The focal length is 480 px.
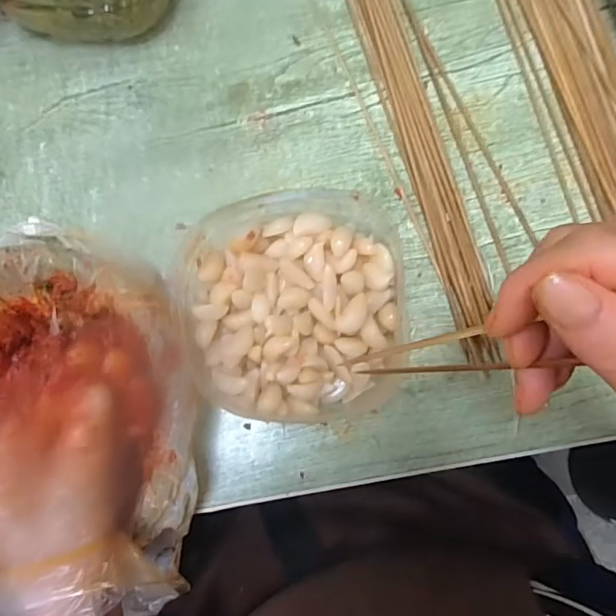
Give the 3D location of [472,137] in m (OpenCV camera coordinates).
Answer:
(0.125, -0.130, 0.393)

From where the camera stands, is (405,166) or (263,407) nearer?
(263,407)

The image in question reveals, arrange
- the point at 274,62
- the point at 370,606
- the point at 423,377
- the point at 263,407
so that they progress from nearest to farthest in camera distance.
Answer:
the point at 370,606, the point at 263,407, the point at 423,377, the point at 274,62

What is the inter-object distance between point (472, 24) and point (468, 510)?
0.38 metres

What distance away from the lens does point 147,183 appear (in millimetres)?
378

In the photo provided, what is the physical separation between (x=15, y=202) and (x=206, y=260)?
0.575 feet

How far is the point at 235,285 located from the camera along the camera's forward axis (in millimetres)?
331

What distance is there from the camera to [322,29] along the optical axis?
40.4 centimetres

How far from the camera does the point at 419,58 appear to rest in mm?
402

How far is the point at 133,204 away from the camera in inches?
14.77

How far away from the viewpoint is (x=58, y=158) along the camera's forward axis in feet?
1.24

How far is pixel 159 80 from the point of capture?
39.3cm

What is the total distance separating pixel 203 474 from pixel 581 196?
1.155ft

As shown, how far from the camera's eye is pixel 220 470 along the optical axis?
0.34 m

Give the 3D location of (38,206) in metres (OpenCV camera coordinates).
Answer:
(-0.217, -0.082, 0.370)

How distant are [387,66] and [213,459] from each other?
334 millimetres

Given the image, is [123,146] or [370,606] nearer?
[370,606]

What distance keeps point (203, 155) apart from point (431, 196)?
0.591 ft

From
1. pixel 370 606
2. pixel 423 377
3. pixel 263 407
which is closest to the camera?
pixel 370 606

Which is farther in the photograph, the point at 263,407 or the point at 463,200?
the point at 463,200

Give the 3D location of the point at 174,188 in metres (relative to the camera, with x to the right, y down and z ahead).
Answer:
(-0.107, -0.094, 0.379)

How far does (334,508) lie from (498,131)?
1.044ft

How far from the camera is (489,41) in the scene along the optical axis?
0.41m
